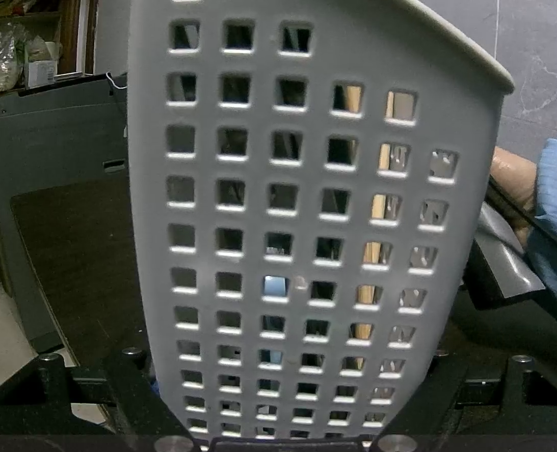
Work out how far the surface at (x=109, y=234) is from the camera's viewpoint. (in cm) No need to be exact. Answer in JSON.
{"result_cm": 31}
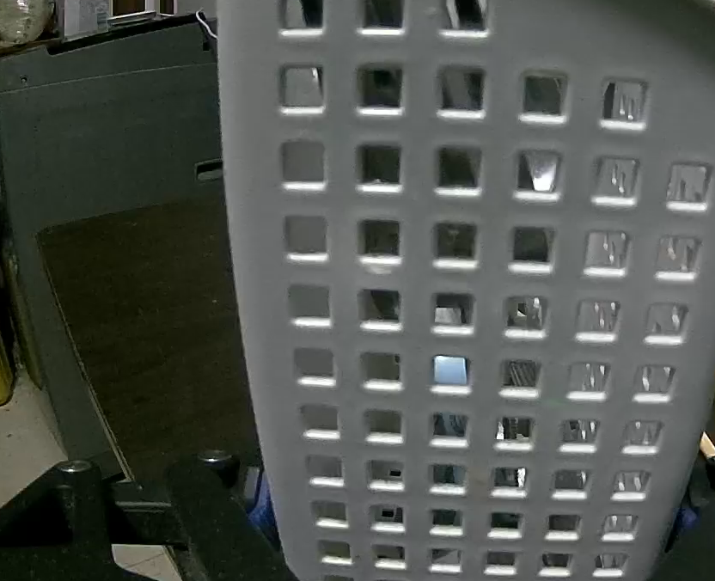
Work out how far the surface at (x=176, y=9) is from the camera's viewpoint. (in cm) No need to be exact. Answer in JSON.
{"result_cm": 167}
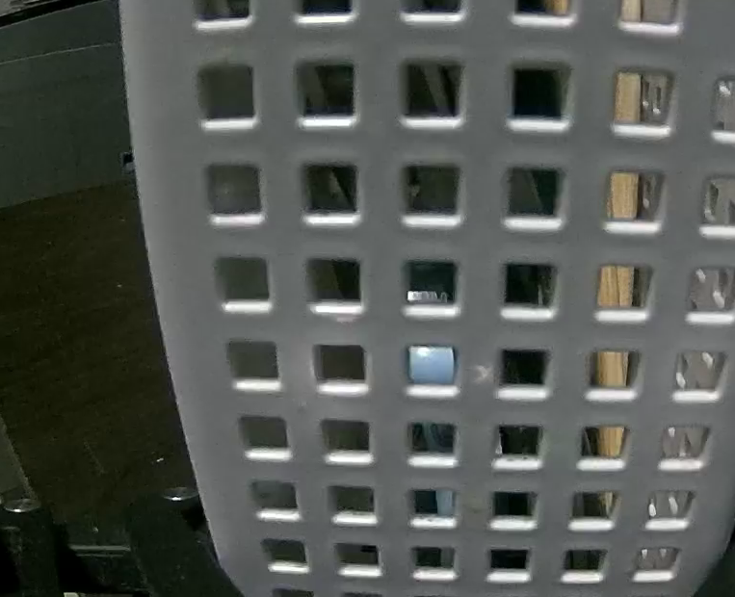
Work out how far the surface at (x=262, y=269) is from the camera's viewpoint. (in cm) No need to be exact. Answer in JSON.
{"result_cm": 7}
